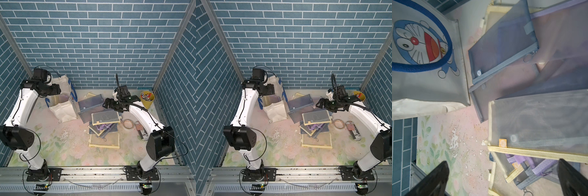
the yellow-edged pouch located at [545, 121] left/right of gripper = right
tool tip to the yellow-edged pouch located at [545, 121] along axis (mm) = 111
